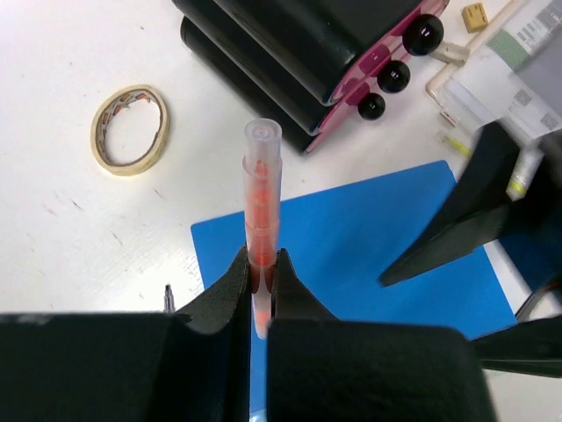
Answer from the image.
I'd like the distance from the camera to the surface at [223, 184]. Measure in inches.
15.2 in
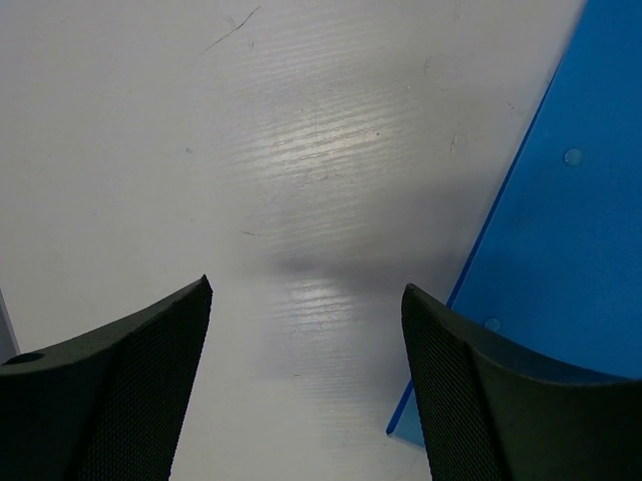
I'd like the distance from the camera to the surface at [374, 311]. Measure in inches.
8.4 in
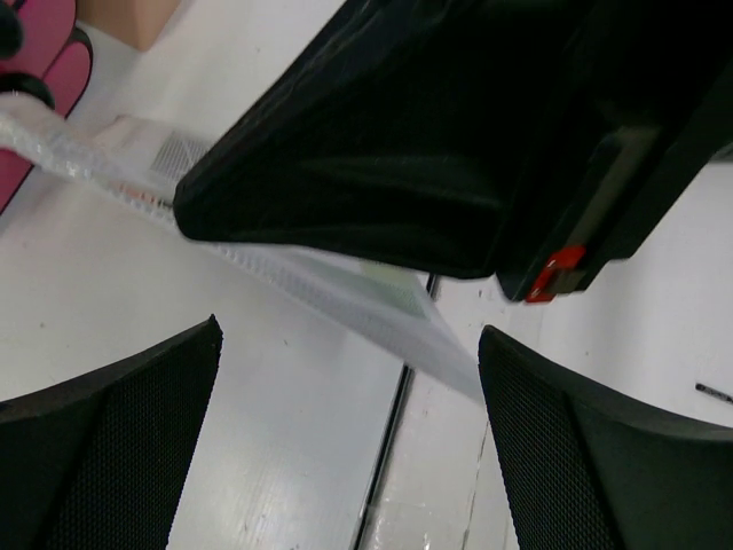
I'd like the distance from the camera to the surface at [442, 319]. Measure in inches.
17.3 in
